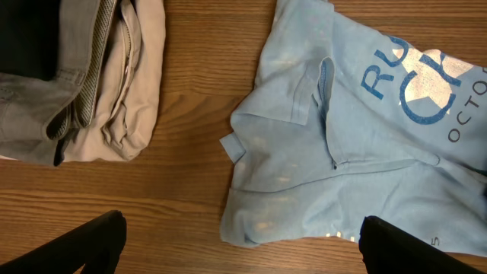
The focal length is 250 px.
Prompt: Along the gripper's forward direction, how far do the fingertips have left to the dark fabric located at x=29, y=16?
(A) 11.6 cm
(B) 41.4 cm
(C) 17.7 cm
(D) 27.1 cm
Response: A

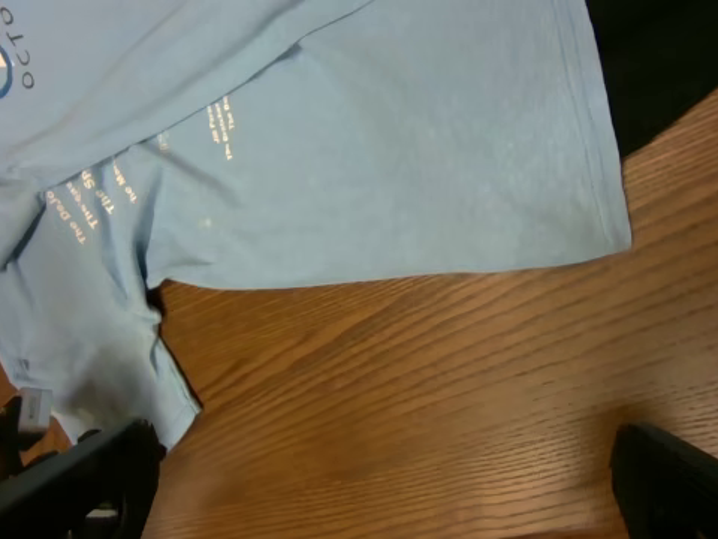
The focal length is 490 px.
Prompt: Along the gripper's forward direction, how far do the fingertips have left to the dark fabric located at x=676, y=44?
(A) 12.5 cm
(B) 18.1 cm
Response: B

